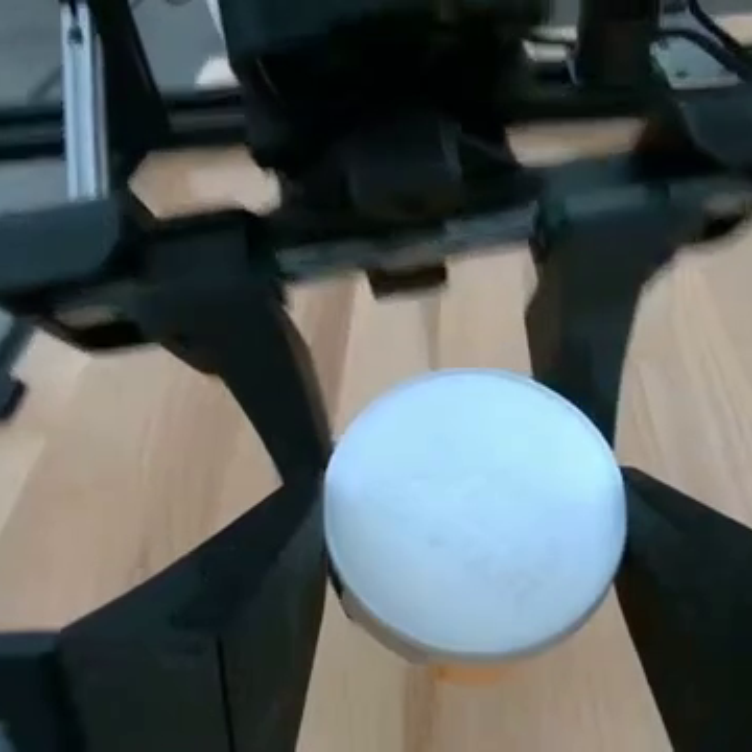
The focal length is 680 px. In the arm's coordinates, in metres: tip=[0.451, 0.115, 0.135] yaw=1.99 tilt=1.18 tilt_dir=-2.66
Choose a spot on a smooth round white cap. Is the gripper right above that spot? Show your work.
Smooth round white cap: at (475, 502)
Going straight down, the gripper lands at: (462, 495)
Error right in the image ≈ 0.001 m
Error up in the image ≈ -0.009 m
Image right, in the arm's axes = (cos(yaw), sin(yaw)) = (cos(1.99), sin(1.99)) = (-0.407, 0.913)
Image up, in the arm's axes = (-sin(yaw), cos(yaw)) = (-0.913, -0.407)
Move = error right · image right + error up · image up = 0.001 · (-0.407, 0.913) + (-0.009) · (-0.913, -0.407) = (0.008, 0.005) m
Goal = tip + move = (0.451, 0.115) + (0.008, 0.005) = (0.459, 0.120) m
Length of the move = √(0.008² + 0.005²) = 0.009 m
Lined up (within 0.02 m)? 0.009 < 0.02, so yes
